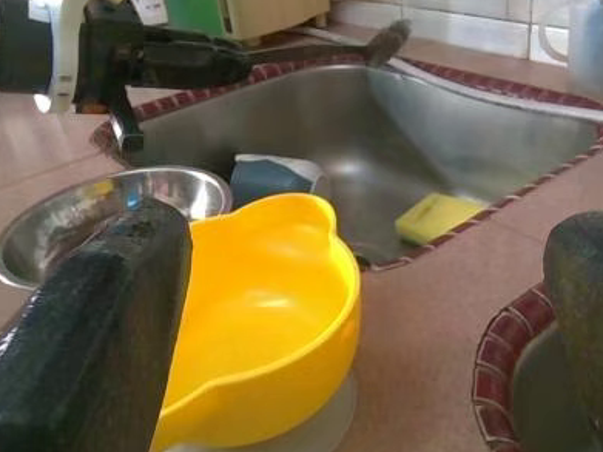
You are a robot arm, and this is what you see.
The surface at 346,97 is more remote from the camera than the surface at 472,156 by 11.6 cm.
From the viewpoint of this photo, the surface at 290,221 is 30.3 cm away.
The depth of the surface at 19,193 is 51.9 cm.
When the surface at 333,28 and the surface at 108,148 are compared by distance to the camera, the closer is the surface at 108,148.
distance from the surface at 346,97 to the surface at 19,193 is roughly 38.7 cm
